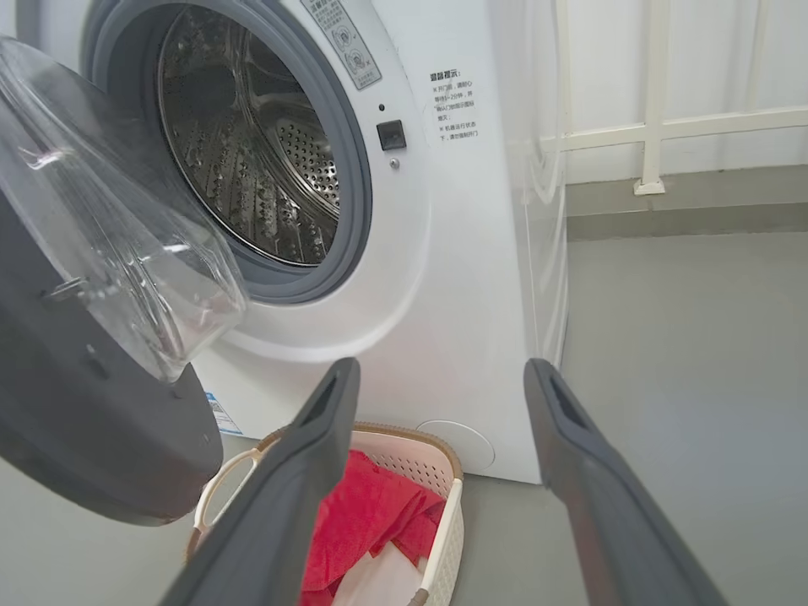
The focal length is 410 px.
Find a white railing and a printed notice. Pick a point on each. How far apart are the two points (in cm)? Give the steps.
White railing: pixel (659, 129), depth ≈ 91.6 cm
Printed notice: pixel (452, 87), depth ≈ 27.9 cm
Difference across the image ≈ 56.7 cm
Depth difference = 91.6 - 27.9 = 63.7 cm
Straight-line distance = √(difference across the image² + depth difference²) = √(56.7² + 63.7²) = 85.3 cm
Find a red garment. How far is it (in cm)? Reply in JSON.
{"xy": [378, 511], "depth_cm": 41.5}
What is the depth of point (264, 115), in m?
0.653
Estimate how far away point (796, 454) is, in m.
0.478
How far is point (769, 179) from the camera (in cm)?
96.2
